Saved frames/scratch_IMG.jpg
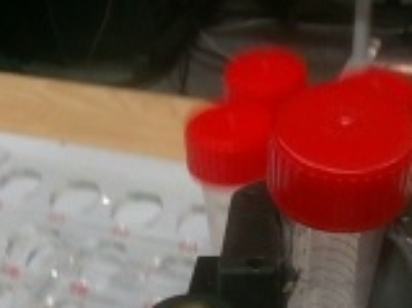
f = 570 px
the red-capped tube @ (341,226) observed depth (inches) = 3.1
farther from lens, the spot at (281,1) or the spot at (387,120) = spot at (281,1)
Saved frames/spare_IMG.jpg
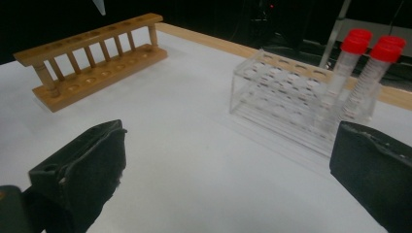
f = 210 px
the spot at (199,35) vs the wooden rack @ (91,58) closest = wooden rack @ (91,58)
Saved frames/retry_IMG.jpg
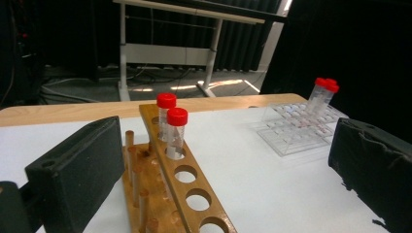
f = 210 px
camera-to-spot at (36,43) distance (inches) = 63.5
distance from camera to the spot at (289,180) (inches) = 13.5
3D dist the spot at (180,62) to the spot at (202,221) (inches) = 69.7
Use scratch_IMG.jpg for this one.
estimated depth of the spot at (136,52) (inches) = 65.5
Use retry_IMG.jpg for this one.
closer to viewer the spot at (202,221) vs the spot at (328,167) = spot at (202,221)
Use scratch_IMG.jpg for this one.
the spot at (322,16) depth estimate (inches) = 78.3
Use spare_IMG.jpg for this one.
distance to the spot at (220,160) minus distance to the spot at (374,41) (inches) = -42.7
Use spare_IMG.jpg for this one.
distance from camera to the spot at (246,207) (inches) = 8.2
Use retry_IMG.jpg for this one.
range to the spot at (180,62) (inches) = 72.2
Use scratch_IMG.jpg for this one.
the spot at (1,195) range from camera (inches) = 8.1
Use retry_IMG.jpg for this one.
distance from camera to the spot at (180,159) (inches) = 8.6
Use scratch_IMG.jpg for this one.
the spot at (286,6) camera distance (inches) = 63.2
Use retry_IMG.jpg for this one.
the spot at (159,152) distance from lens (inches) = 8.7
